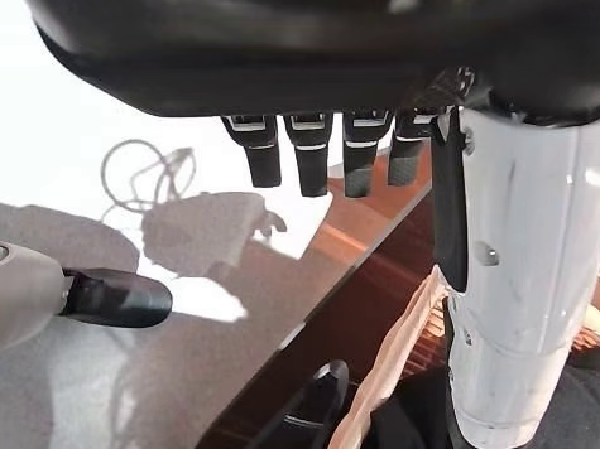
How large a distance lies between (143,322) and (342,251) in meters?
0.283

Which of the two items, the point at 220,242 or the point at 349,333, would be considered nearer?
the point at 349,333

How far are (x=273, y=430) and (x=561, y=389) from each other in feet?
0.720

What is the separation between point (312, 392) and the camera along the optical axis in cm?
30.0

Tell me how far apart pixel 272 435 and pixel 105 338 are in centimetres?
26.5

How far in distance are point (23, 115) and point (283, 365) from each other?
0.409 meters

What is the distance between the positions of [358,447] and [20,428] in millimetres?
434

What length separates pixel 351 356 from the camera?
0.353m

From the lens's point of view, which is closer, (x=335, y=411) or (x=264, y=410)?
(x=335, y=411)

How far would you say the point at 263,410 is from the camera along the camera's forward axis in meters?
0.424

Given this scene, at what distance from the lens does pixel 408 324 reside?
202 millimetres

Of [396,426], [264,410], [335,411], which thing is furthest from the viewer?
[264,410]

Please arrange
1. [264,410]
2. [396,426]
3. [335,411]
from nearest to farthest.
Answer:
[396,426] < [335,411] < [264,410]

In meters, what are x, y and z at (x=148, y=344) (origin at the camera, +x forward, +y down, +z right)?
(0.510, 0.145, -0.181)

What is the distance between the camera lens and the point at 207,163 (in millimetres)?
562

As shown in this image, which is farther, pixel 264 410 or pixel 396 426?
pixel 264 410

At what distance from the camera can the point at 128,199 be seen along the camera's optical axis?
20.53 inches

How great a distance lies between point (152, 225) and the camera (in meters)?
0.528

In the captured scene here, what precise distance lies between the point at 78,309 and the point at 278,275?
9.36 inches

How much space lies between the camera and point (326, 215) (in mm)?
615

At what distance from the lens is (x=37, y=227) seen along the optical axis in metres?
0.485

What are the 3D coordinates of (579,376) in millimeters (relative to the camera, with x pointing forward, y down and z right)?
(199, 78, 143)

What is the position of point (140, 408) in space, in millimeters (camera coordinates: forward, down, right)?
(497, 215, -185)
